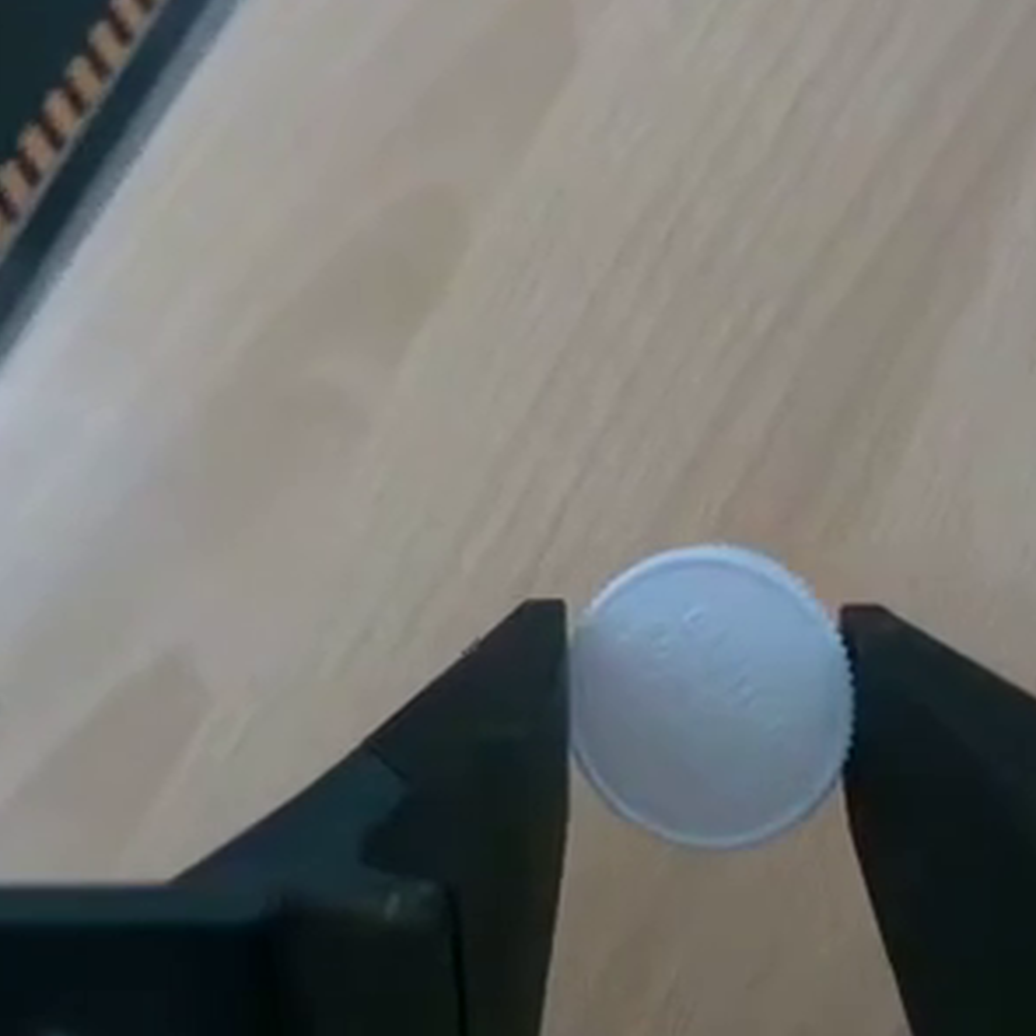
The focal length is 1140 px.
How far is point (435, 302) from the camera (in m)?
0.197
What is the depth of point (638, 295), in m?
0.187
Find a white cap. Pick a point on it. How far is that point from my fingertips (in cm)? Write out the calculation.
Where the fingertips would meet: pixel (706, 653), depth ≈ 11.0 cm
White cap: pixel (712, 691), depth ≈ 9.8 cm
Ahead = object depth − fingertip depth = 9.8 − 11.0 = -1.2 cm
Right of the fingertips ≈ -0.1 cm
Down from the fingertips ≈ 0.1 cm
Distance = √(ahead² + right² + down²) = √((-1.2)² + (-0.1)² + 0.1²) = 1.2 cm
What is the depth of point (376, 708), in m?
0.175
